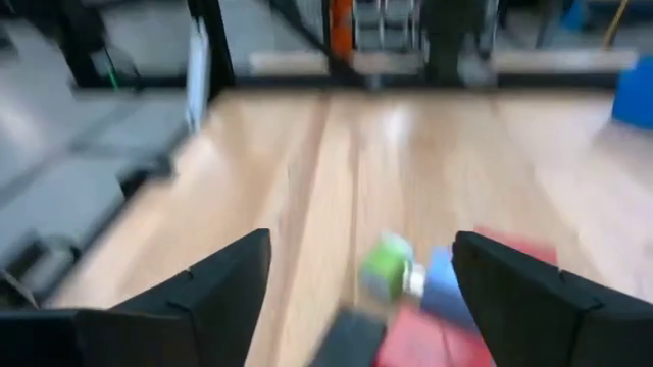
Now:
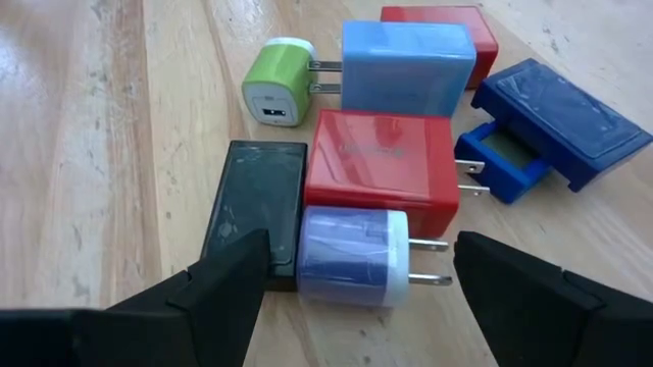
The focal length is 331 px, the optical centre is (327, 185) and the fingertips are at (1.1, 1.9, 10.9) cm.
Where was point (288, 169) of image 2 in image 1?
[370, 337]
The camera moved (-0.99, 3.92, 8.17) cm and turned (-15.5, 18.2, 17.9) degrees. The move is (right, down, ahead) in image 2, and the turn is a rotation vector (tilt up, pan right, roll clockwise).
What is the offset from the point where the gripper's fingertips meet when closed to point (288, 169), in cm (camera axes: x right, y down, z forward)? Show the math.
Same point in image 1: (370, 337)
Lens distortion: small
Corrected for the turn = (370, 337) rotated by (15.5, -18.2, -17.9) degrees = (294, 236)
Parallax in y = 236 − 169 = 67 px
Pixels from centre = 236 − 185 = 51 px
Depth = (focal length × move down − pixels from centre × move ahead) ÷ parallax = (331 × 3.92 − 51 × 8.17) ÷ 67 = (1297.52 − 416.67) ÷ 67 = 880.85 ÷ 67 = 13.1 cm
Right of the camera = (x − centre x) × depth ÷ focal length = (288 − 327) × 13.1 ÷ 331 = -1.5 cm
Down from the camera = (y − centre y) × depth ÷ focal length = (169 − 185) × 13.1 ÷ 331 = -0.6 cm
From the fingertips = (right, down, depth) − fingertips = (-1.5, -0.6, 13.1) − (1.1, 1.9, 10.9) = (-2.6, -2.5, 2.2) cm
Between the fingers? no
